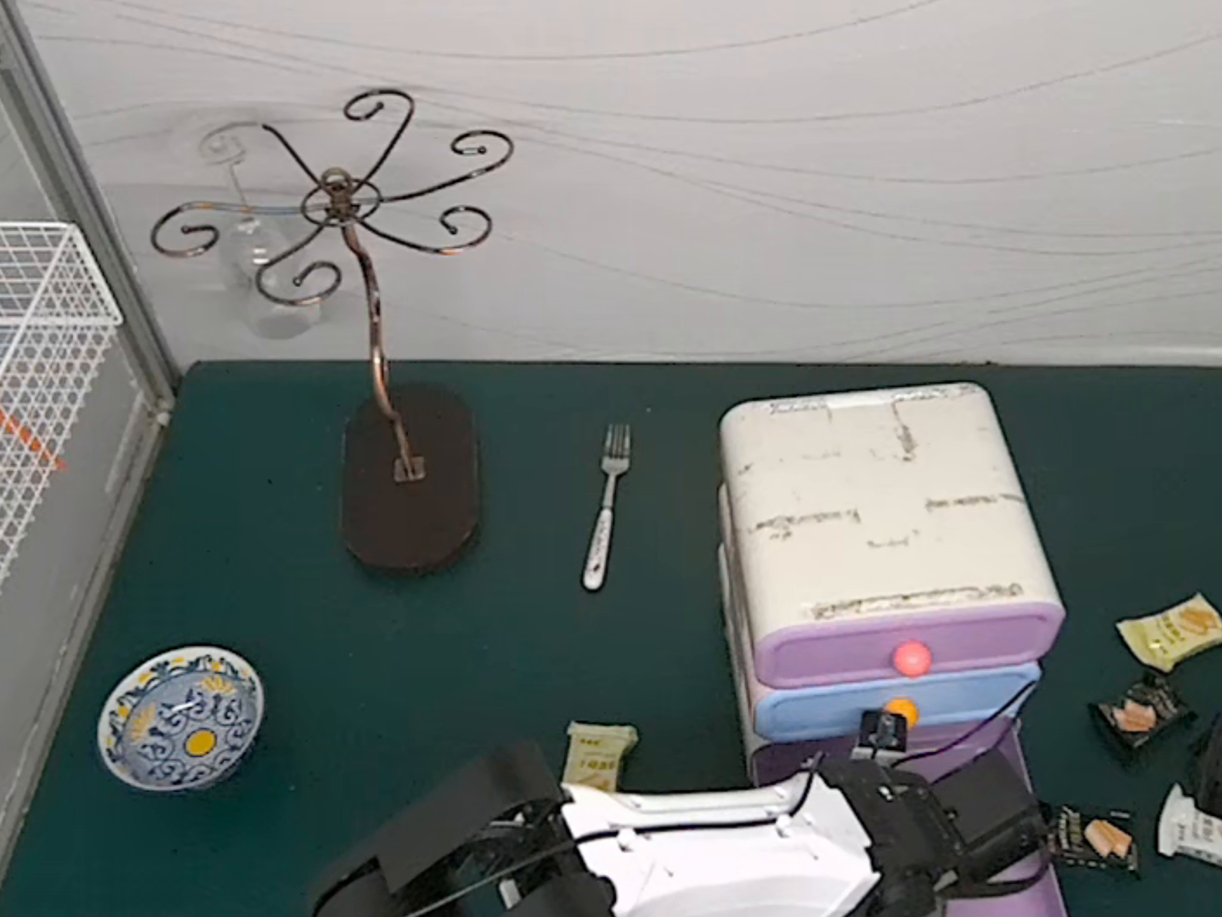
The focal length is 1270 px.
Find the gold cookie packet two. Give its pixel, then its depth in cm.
(1165, 639), 102.9 cm
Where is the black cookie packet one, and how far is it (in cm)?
(1123, 728), 98.0 cm
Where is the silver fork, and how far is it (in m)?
(615, 454), 1.171 m
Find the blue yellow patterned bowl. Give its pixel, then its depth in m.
(181, 718), 0.976 m
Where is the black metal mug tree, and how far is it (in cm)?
(408, 469), 113.2 cm
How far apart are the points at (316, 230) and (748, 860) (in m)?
0.554
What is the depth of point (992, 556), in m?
0.836
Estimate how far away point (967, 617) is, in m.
0.799
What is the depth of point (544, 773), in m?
0.519
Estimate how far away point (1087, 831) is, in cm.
92.3
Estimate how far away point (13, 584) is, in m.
0.693
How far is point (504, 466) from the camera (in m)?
1.155
